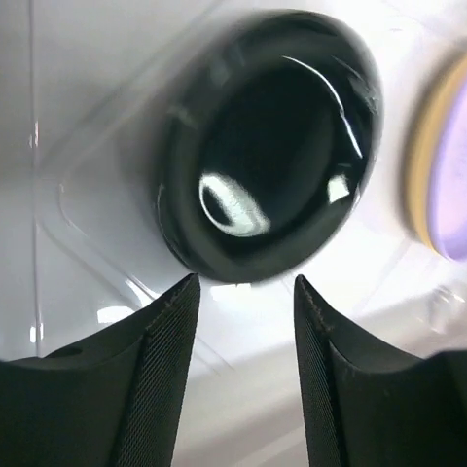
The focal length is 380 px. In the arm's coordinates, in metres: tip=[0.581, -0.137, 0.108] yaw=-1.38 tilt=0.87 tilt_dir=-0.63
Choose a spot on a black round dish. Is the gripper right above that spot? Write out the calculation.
Black round dish: pixel (273, 125)
Spot straight below the gripper: (177, 244)
Gap right in the image ~ 0.054 m
Gap up in the image ~ 0.054 m
Image right, in the arm's axes = (cos(yaw), sin(yaw)) = (cos(-1.38), sin(-1.38)) = (0.190, -0.982)
Image up, in the arm's axes = (-sin(yaw), cos(yaw)) = (0.982, 0.190)
Move = gap right * image right + gap up * image up = 0.054 * (0.190, -0.982) + 0.054 * (0.982, 0.190) = (0.063, -0.043) m
New position = tip + move = (0.581, -0.137) + (0.063, -0.043) = (0.644, -0.180) m
Length of the move = sqrt(0.063**2 + (-0.043)**2) = 0.076 m
Lined up (within 0.02 m)? 0.076 >= 0.02, so no
